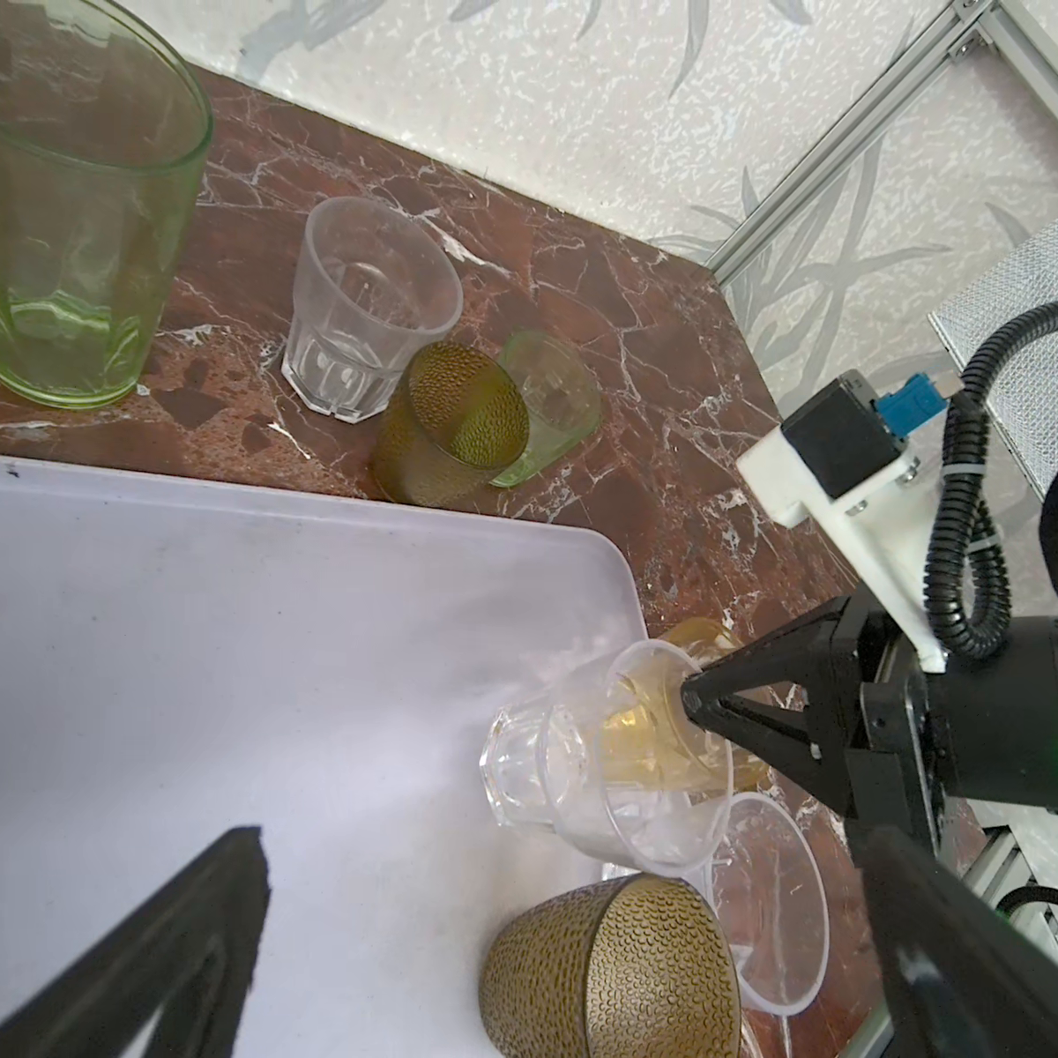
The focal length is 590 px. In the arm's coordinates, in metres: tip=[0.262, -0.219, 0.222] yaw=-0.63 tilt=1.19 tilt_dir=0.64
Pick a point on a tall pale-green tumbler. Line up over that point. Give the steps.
Tall pale-green tumbler: at (52, 108)
Going straight down, the gripper lands at: (252, 930)
Gap right in the picture ≈ -0.159 m
Gap up in the picture ≈ 0.230 m
Picture right, in the arm's axes = (cos(yaw), sin(yaw)) = (cos(-0.63), sin(-0.63)) = (0.808, -0.589)
Picture up, in the arm's axes = (-sin(yaw), cos(yaw)) = (0.589, 0.808)
Move = gap right × picture right + gap up × picture up = -0.159 × (0.808, -0.589) + 0.230 × (0.589, 0.808) = (0.007, 0.279) m
Target = tip + move = (0.262, -0.219) + (0.007, 0.279) = (0.269, 0.060) m
Distance to move = √(0.007² + 0.279²) = 0.279 m
Already lined up (within 0.02 m)? 0.279 ≥ 0.02, so no
